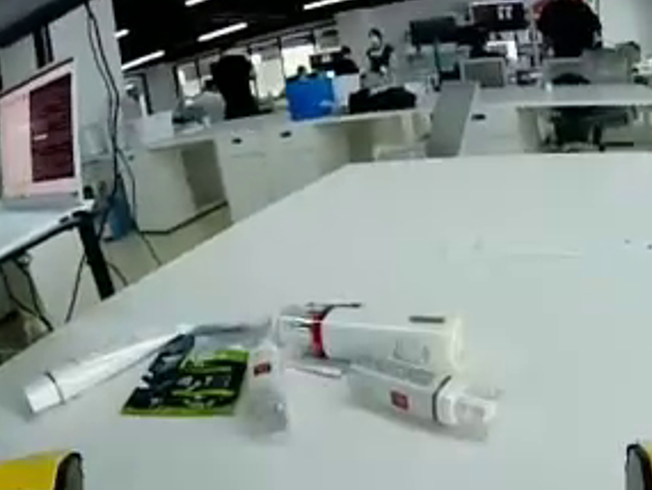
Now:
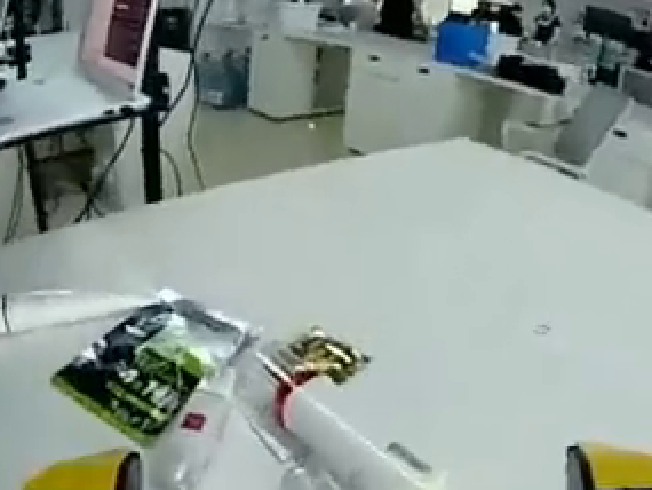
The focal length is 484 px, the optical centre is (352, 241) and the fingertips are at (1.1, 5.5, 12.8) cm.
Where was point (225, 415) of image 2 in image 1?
[280, 365]
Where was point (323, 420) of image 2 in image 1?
[355, 330]
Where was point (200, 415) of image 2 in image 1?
[265, 363]
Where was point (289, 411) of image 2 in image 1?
[326, 338]
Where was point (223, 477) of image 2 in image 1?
[297, 404]
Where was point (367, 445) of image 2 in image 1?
[393, 329]
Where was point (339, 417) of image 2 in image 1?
[365, 323]
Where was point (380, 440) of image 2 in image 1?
[401, 321]
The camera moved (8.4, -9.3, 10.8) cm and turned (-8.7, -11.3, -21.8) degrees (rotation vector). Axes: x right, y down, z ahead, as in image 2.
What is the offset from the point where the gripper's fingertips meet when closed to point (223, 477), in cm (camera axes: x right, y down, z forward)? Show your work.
In image 1: (297, 404)
Lens distortion: too large to triangulate
Estimated depth ≈ 28.7 cm
Right of the camera ≈ -8.6 cm
Down from the camera ≈ 15.7 cm
From the fingertips = (right, down, depth) − fingertips = (-8.6, 15.7, 28.7) − (1.1, 5.5, 12.8) = (-9.7, 10.2, 15.9) cm
Between the fingers? no
